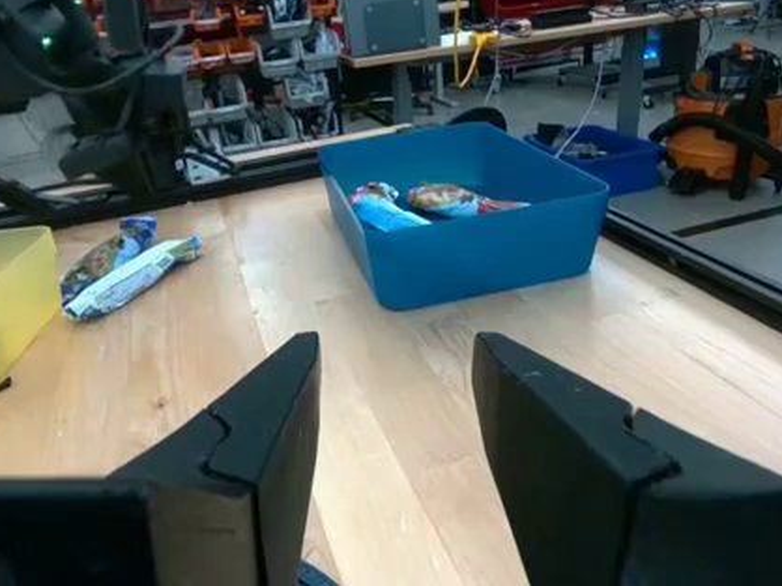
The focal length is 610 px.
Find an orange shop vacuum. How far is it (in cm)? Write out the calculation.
Position in the image: (724, 133)
Edge pixels: (708, 56), (744, 196)
Apparent span = √((744 − 708)² + (196 − 56)²) = 145 px
Actual span ≈ 57.8 cm
Depth = focal length × actual span ÷ apparent span = 610 × 57.8 ÷ 145 = 243.2 cm
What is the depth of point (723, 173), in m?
2.439
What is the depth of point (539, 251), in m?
0.446
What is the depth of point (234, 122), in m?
2.159
